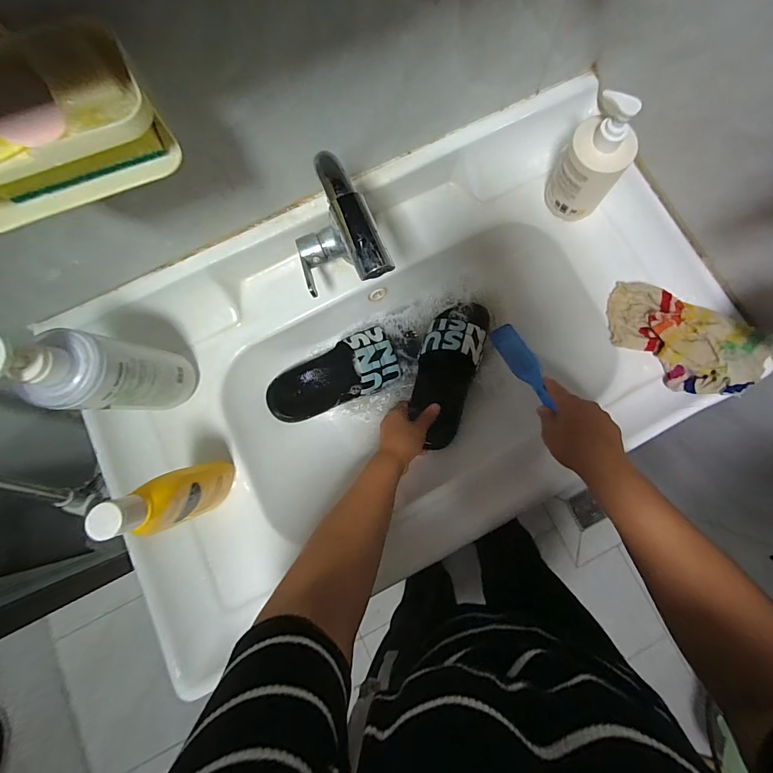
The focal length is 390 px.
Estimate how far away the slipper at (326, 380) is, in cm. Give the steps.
Edge pixels: (266, 404), (396, 348)
Physical size parallel to the image plane ≈ 21.8 cm
Apparent size = √((396 - 266)² + (404 - 348)²) = 142 px
Depth = focal length · physical size / apparent size = 390 · 21.8 / 142 = 59.9 cm
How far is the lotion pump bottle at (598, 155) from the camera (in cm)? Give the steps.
Edge pixels: (638, 98), (553, 215)
Physical size parallel to the image plane ≈ 18.0 cm
Apparent size = √((638 - 553)² + (215 - 98)²) = 145 px
Depth = focal length · physical size / apparent size = 390 · 18.0 / 145 = 48.4 cm
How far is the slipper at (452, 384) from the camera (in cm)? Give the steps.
Edge pixels: (474, 302), (424, 450)
Physical size parallel to the image plane ≈ 24.1 cm
Apparent size = √((474 - 424)² + (450 - 302)²) = 156 px
Depth = focal length · physical size / apparent size = 390 · 24.1 / 156 = 60.2 cm
